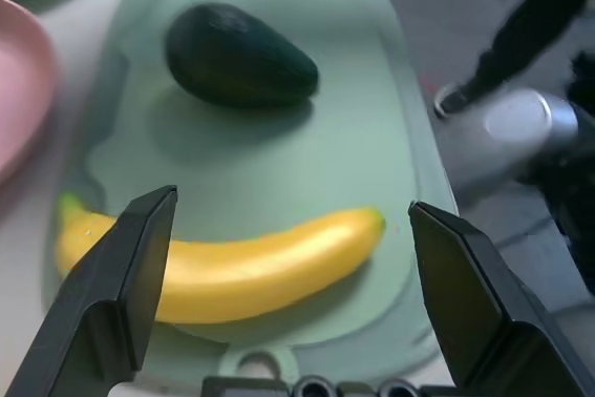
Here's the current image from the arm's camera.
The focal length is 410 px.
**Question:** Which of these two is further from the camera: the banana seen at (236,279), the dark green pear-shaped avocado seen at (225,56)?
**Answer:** dark green pear-shaped avocado

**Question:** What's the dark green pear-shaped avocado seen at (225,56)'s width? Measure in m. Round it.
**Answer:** 0.05

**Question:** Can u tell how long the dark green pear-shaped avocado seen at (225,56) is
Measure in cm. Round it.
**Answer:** 9

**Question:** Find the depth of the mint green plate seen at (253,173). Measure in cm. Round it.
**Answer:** 23

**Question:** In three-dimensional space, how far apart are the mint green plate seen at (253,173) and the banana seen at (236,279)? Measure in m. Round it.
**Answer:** 0.08

